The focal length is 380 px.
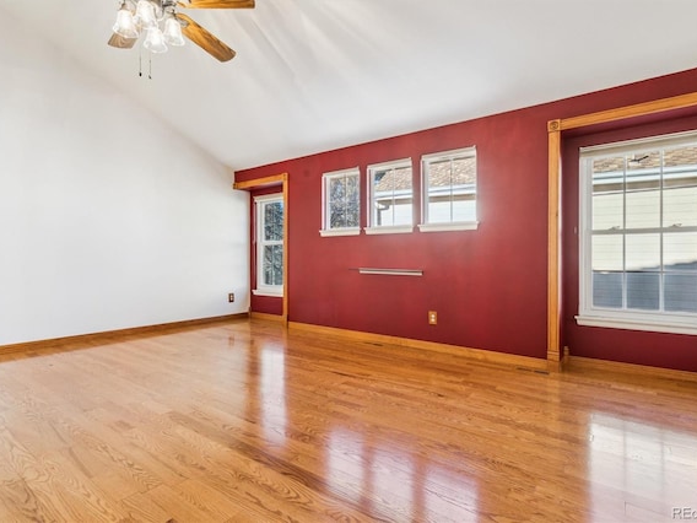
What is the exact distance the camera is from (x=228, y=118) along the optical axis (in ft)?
15.2

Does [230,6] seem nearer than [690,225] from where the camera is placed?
Yes

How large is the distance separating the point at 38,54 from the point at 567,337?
240 inches

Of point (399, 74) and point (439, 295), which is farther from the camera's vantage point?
point (439, 295)

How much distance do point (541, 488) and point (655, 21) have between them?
2.78 metres

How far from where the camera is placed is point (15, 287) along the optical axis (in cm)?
398

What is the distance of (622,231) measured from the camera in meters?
3.19

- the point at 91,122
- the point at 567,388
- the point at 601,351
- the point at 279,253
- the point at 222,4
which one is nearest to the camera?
the point at 222,4

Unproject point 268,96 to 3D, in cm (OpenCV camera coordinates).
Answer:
(-84, -174, 401)

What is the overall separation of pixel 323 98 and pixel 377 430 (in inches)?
123

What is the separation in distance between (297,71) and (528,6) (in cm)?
199

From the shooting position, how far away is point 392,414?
2.33 meters

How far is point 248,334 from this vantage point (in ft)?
15.8

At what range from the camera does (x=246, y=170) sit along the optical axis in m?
5.84

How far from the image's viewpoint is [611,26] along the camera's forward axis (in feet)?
7.86

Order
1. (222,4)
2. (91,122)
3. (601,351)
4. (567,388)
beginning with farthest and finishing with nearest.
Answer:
(91,122) → (601,351) → (567,388) → (222,4)

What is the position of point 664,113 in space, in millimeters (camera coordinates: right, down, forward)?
(2366, -1106, 2768)

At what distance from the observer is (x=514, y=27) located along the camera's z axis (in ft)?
8.40

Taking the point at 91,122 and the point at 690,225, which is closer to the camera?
the point at 690,225

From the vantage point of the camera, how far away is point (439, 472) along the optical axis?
1694 mm

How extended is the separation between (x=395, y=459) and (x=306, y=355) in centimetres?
206

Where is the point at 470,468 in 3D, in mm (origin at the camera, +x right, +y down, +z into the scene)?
(560, 946, 1716)

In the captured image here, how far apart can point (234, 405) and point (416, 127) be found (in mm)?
3130
